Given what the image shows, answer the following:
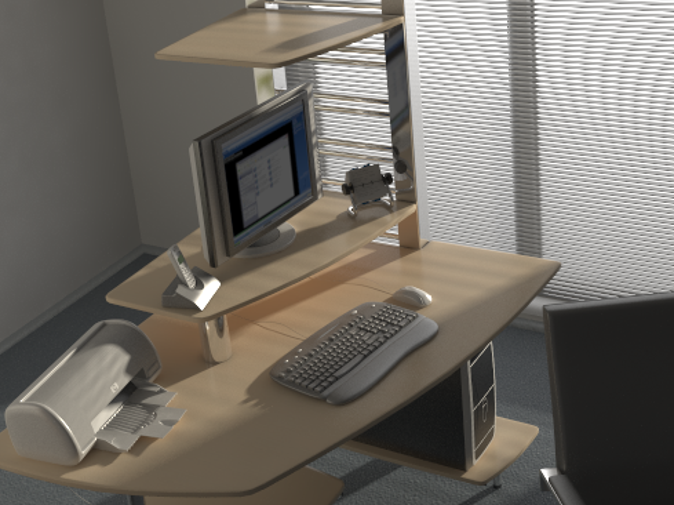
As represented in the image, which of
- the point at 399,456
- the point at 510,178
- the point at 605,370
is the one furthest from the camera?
the point at 510,178

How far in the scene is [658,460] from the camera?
9.27ft

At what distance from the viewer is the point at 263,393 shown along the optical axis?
314 cm

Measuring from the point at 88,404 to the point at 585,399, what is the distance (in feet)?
3.79

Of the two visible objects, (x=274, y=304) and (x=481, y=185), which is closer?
(x=274, y=304)

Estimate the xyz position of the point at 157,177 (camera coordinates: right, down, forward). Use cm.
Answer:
(-80, -33, 541)

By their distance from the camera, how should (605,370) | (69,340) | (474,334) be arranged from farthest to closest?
(69,340) → (474,334) → (605,370)

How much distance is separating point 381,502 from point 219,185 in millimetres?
1223

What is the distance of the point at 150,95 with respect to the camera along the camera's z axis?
5.22 metres

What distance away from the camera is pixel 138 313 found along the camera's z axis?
16.7 feet

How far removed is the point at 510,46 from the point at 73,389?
2180 mm

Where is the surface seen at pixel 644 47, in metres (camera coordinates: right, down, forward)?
(1.02, -0.69, 4.16)

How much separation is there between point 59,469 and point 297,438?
1.87 ft

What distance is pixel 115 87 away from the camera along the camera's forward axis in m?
5.29

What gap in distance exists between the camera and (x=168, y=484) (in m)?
2.83

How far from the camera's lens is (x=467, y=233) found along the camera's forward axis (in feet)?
15.9

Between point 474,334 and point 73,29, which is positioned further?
point 73,29

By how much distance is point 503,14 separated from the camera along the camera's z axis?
4.33m

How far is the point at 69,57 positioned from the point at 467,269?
2188mm

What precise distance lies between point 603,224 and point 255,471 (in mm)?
2096

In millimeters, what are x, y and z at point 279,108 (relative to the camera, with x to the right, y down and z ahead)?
(-162, -404, 3419)

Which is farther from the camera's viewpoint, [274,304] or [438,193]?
[438,193]

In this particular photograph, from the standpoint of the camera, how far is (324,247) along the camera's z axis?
351cm
